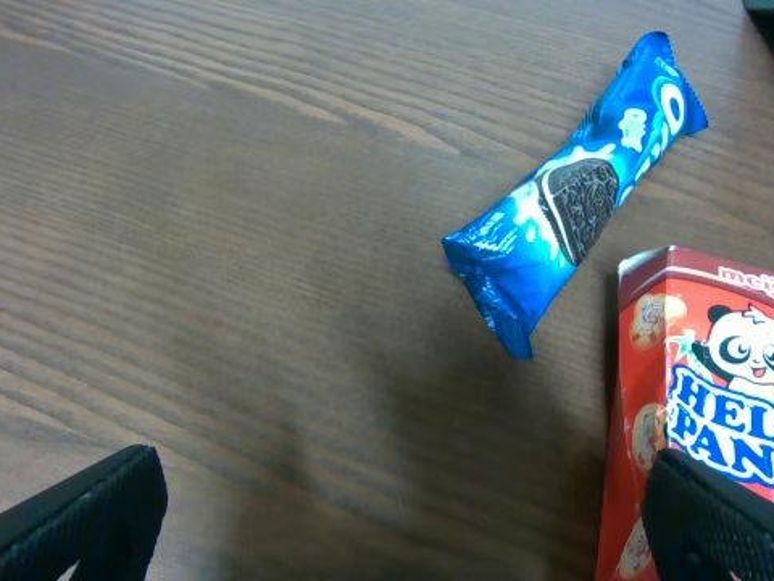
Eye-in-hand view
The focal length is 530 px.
Prompt: Which way to the blue Oreo packet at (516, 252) from the tool tip, left or right?
Response: Right.

Prompt: How far must I push the gripper forward so the fingertips line up with the blue Oreo packet?
Response: 4.0 inches.

Prompt: What about the Hello Panda box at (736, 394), within 9.8 inches of the jaw tips? Reply YES or NO.
Response: YES.

